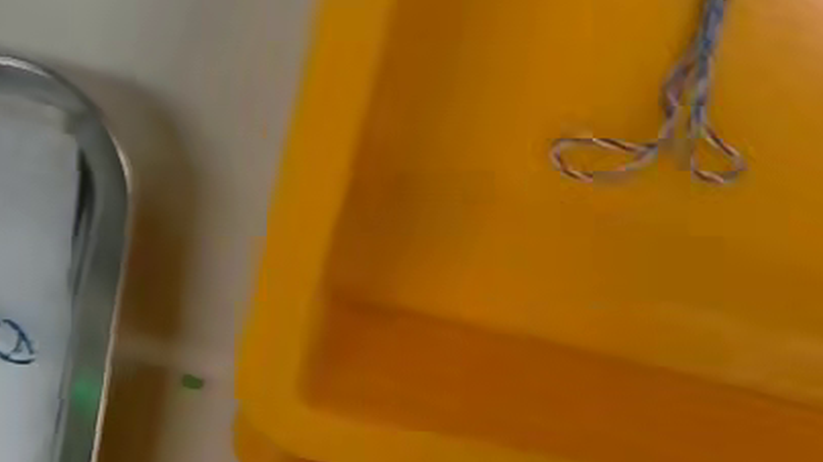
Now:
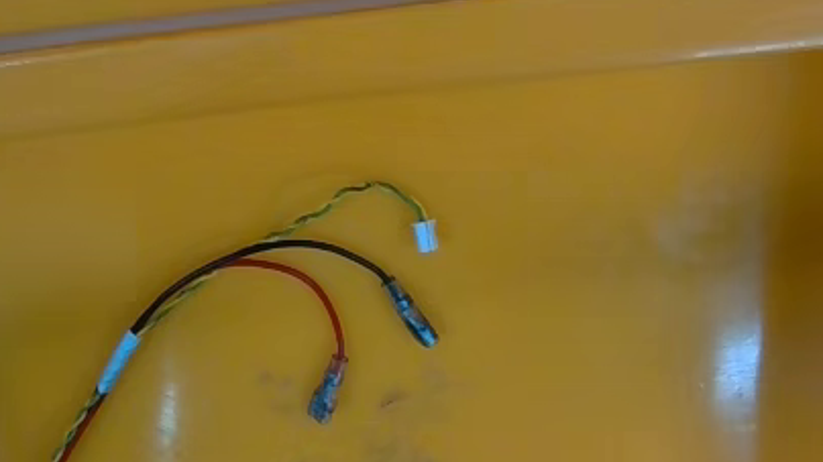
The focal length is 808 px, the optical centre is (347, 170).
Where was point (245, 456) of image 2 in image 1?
out of view
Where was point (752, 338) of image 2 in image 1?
out of view
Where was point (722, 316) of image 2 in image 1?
out of view
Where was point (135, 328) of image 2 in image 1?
out of view
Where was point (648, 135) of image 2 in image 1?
out of view
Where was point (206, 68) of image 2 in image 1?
out of view
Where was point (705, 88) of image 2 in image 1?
out of view
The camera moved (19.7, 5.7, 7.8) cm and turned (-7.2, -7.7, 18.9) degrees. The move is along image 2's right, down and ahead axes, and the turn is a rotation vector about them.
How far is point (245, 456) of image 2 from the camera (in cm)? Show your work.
Match in image 1: out of view, so can't triangulate
Depth: about 24.9 cm
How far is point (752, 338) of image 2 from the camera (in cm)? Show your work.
Match in image 1: out of view, so can't triangulate
Depth: about 23.0 cm
